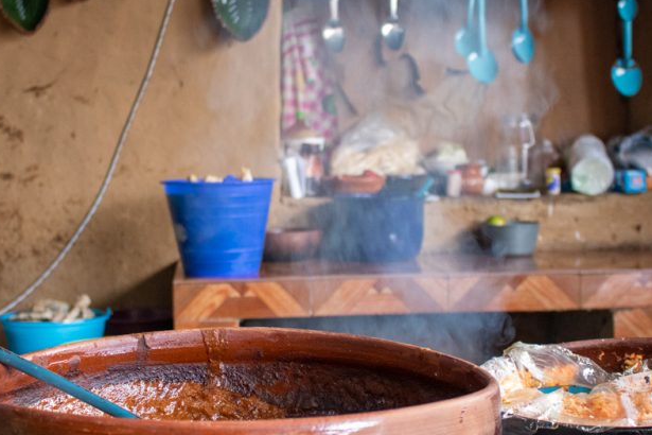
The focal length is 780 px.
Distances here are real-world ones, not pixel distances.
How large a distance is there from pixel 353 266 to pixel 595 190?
1628 millimetres

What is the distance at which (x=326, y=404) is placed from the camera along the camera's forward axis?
4.18ft

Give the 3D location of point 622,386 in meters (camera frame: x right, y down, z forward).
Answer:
(0.51, 0.29, 1.36)

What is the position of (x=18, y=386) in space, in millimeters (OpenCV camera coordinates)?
(-428, 236, 1067)

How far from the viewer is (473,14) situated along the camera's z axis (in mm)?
4682

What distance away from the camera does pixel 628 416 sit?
1.25 metres

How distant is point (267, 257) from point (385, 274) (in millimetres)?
722

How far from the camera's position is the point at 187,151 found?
412 cm

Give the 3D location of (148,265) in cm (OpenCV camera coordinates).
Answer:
(-94, 26, 412)

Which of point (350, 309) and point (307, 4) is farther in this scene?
point (307, 4)

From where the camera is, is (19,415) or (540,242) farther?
(540,242)

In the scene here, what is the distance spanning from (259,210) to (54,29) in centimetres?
155

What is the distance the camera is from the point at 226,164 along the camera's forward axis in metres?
4.15

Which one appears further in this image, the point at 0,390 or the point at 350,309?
the point at 350,309

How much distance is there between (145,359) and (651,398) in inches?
32.7

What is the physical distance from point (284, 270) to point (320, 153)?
1.05 meters

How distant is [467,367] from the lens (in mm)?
1062

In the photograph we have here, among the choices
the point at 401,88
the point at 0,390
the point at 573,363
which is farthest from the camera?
the point at 401,88

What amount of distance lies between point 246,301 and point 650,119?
2.78m

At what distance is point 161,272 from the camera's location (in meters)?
4.13

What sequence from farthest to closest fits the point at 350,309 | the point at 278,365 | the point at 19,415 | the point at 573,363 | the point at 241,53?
the point at 241,53 → the point at 350,309 → the point at 573,363 → the point at 278,365 → the point at 19,415

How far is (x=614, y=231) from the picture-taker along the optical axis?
14.5 ft

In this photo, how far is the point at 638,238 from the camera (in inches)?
175
